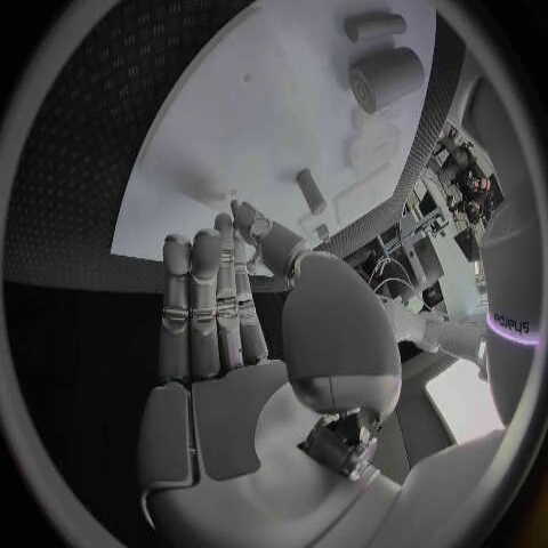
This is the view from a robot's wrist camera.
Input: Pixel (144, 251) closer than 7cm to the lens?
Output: no
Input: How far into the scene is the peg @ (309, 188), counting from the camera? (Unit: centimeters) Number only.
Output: 13.4
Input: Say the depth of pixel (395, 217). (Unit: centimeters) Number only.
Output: 48.9
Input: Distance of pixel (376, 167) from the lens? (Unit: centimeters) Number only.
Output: 18.2
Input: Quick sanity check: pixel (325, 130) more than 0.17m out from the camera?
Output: no
